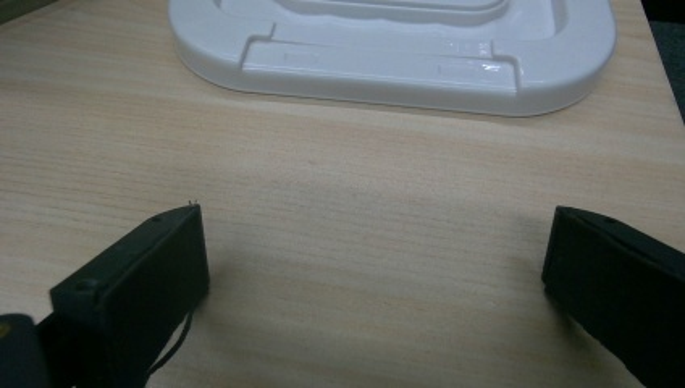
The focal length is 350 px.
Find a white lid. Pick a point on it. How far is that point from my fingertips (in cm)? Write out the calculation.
Where the fingertips would meet: at (369, 214), depth ≈ 11.2 cm
White lid: at (498, 57), depth ≈ 12.1 cm
Ahead = object depth - fingertip depth = 12.1 - 11.2 = 0.9 cm
Right of the fingertips ≈ 4.5 cm
Down from the fingertips ≈ -5.4 cm
Distance = √(ahead² + right² + down²) = √(0.9² + 4.5² + (-5.4)²) = 7.1 cm
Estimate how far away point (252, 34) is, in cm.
12.7
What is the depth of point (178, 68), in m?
0.136
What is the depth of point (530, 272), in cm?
9.9
